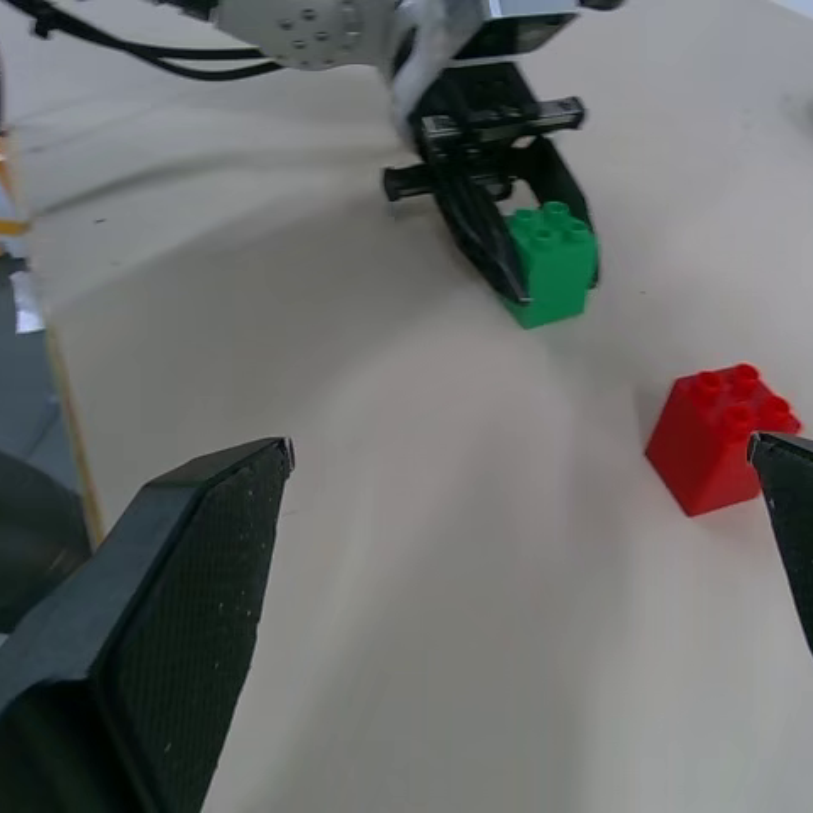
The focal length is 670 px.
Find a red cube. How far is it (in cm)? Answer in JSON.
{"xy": [712, 414], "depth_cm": 21.1}
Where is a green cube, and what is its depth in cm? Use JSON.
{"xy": [558, 244], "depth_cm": 27.1}
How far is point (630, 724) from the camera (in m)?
0.172
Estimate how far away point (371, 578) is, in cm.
19.6
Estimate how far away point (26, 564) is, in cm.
41.5
